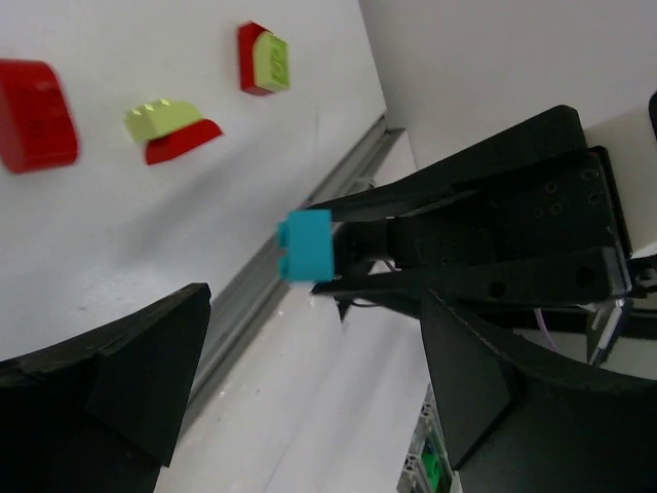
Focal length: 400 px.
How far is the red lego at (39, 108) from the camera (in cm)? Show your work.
Physical span ~ 6.1 cm
Edge pixels: (39, 62), (39, 169)
Span in the image = 169 - 62 = 107 px
Depth = focal length * physical span / span in the image = 400 * 6.1 / 107 = 22.8 cm
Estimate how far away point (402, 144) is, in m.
0.760
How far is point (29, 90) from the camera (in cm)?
22.1
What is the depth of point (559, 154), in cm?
15.9
